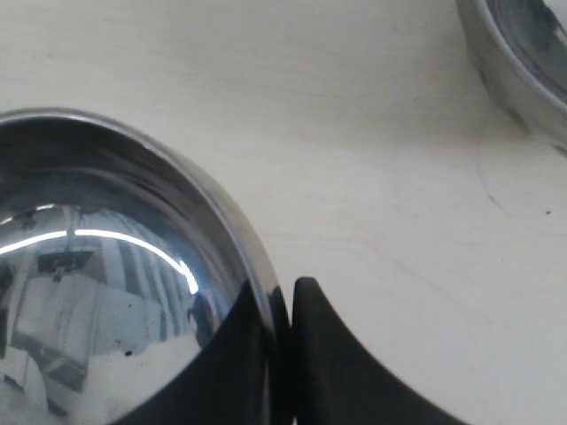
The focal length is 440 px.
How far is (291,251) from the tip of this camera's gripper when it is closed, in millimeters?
64

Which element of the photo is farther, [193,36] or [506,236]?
[193,36]

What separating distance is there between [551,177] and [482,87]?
45mm

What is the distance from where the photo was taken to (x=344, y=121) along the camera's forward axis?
0.190m

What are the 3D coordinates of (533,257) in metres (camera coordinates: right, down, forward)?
(0.096, 0.024, 0.168)

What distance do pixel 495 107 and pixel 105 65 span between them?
0.586 feet

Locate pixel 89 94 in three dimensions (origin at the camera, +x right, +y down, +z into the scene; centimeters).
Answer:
(-9.3, -4.8, 21.3)

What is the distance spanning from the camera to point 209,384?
6.9cm

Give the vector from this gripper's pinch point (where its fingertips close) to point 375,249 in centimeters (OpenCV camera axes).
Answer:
(3.8, -1.0, 5.8)

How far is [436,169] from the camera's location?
0.180m

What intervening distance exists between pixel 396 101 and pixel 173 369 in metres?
0.137

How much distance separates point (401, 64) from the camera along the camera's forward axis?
0.191 meters

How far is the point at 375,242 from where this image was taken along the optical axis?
0.586 feet

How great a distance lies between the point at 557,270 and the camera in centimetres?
16.6

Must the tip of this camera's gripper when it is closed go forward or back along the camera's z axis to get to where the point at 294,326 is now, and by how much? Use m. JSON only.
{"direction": "back", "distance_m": 0.023}

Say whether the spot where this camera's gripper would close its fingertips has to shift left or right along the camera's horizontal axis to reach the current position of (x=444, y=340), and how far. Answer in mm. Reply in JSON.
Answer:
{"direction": "right", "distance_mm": 62}

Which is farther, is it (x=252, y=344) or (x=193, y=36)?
(x=193, y=36)

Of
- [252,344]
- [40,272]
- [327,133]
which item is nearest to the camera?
[252,344]

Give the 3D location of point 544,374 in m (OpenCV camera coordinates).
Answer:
(0.095, 0.065, 0.160)

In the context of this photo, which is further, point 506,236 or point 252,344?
point 506,236

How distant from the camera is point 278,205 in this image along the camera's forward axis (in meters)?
0.188

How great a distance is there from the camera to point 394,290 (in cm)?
17.4

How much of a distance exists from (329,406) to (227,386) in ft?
0.054

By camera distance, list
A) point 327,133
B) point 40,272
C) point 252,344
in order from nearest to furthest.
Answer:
point 252,344
point 40,272
point 327,133

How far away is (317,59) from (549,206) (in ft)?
0.369

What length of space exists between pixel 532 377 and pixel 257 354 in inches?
5.12

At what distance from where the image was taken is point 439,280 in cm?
17.2
